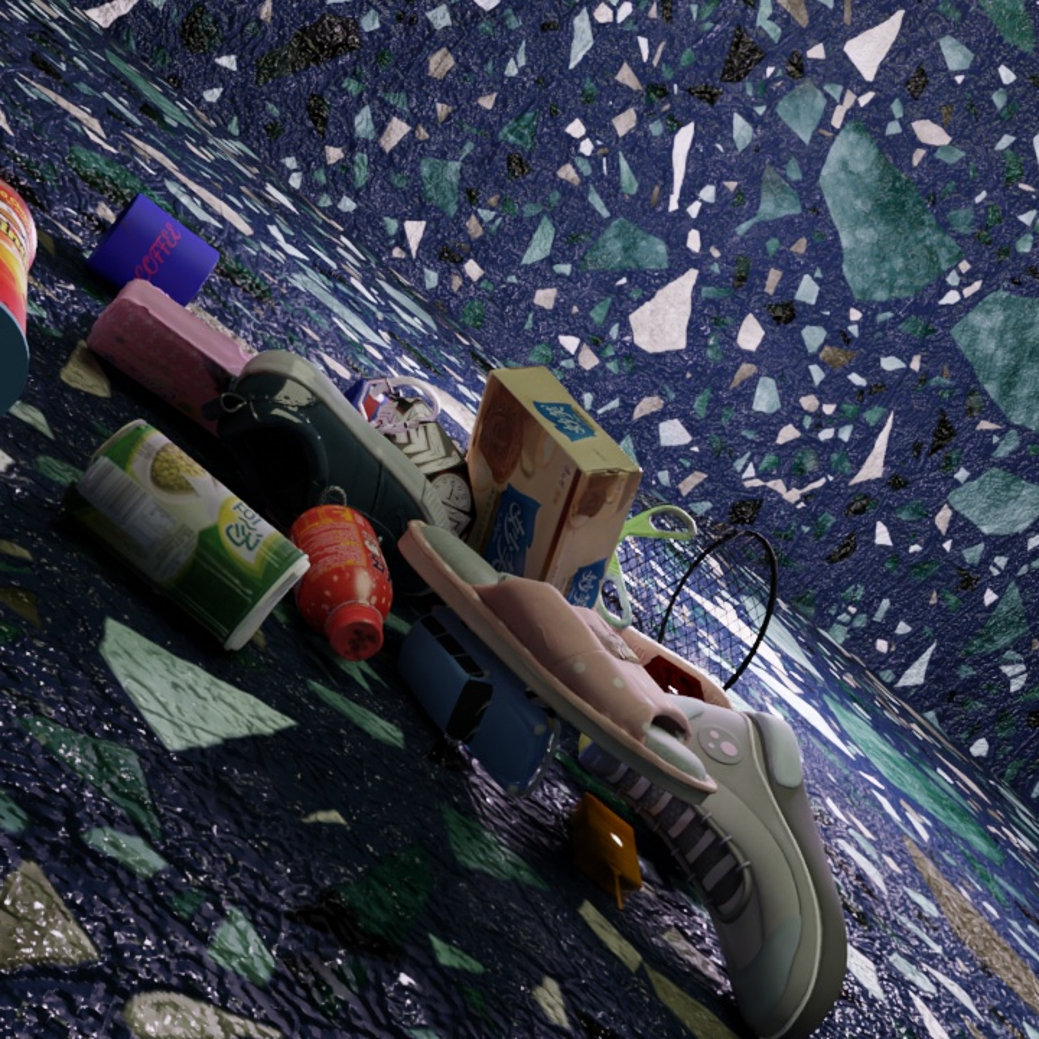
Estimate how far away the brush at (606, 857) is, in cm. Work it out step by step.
Opposite edges: (573, 811), (642, 885)
True size parallel to the image plane ≈ 6.4 cm
Size in the image = √((642 - 573)² + (885 - 811)²) = 101 px
Focal length ≈ 1320 px
Depth = focal length · true size / size in the image = 1320 · 6.4 / 101 = 83.6 cm
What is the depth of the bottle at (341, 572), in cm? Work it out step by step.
Opposite edges: (335, 502), (350, 661)
True size parallel to the image plane ≈ 10.2 cm
Size in the image = √((350 - 335)² + (661 - 502)²) = 160 px
Depth = focal length · true size / size in the image = 1320 · 10.2 / 160 = 84.1 cm
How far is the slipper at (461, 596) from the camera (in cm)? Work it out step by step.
Opposite edges: (414, 521), (710, 795)
True size parallel to the image plane ≈ 25.9 cm
Size in the image = √((710 - 414)² + (795 - 521)²) = 403 px
Depth = focal length · true size / size in the image = 1320 · 25.9 / 403 = 84.8 cm
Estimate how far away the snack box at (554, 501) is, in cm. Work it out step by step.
Opposite edges: (554, 376), (493, 567)
True size parallel to the image plane ≈ 15.7 cm
Size in the image = √((554 - 493)² + (567 - 376)²) = 201 px
Depth = focal length · true size / size in the image = 1320 · 15.7 / 201 = 103.1 cm
